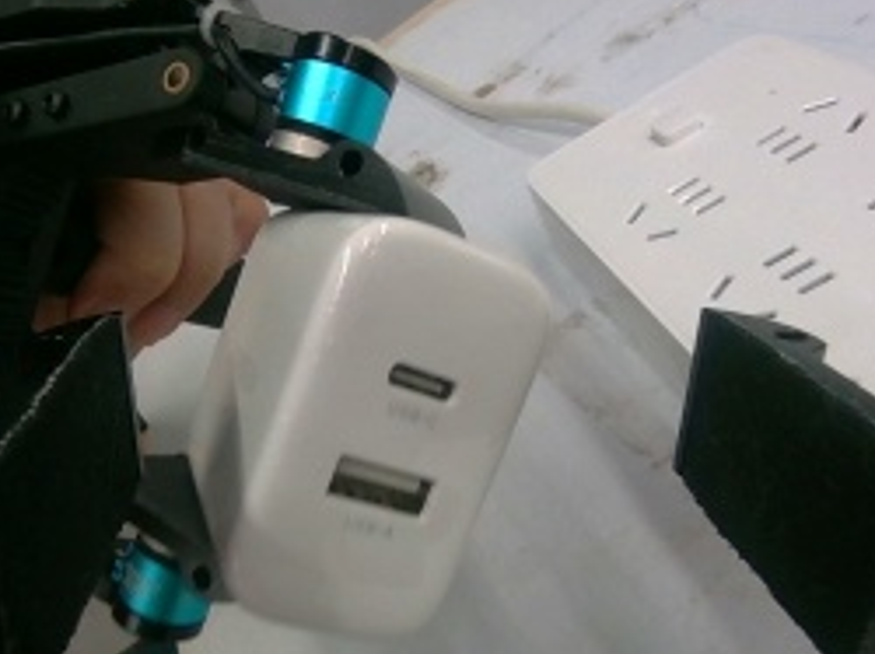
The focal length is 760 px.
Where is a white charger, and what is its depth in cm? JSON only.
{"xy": [390, 323], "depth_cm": 9.6}
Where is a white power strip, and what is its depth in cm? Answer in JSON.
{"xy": [799, 194], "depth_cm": 18.5}
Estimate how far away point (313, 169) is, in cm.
10.6
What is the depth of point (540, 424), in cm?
22.0
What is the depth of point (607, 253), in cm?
20.7
